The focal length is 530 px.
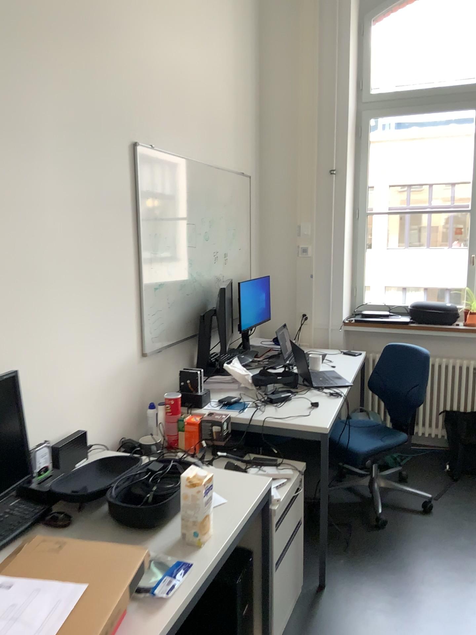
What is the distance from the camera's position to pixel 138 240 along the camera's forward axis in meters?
2.48

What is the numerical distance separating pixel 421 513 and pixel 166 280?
77.3 inches

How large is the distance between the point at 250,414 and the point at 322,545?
707 millimetres

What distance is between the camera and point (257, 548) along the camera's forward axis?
6.50 feet

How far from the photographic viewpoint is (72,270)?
2080mm

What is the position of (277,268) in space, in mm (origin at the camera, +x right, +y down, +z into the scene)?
(315, -330, 4082)

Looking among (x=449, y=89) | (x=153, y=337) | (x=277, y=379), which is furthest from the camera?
(x=449, y=89)

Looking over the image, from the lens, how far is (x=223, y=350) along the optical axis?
3301mm

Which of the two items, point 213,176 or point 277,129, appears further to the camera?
point 277,129

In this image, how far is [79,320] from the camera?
2.14 m

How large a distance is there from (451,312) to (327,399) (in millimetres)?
1607

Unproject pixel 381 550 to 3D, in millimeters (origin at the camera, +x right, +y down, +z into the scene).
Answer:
(731, 1212, 2664)

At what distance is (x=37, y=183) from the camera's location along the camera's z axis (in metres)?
1.88

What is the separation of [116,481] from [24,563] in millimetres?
575

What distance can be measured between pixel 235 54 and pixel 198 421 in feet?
8.33

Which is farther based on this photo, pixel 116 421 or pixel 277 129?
pixel 277 129

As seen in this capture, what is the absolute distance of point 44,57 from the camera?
1885 mm

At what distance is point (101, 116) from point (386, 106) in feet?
8.29

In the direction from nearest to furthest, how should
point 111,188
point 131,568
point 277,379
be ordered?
point 131,568
point 111,188
point 277,379

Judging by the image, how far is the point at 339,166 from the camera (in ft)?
12.8

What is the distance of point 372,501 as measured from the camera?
310 centimetres

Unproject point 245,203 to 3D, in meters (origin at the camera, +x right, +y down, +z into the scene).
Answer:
(0.06, -0.78, 3.84)

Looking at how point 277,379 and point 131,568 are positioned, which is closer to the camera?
point 131,568
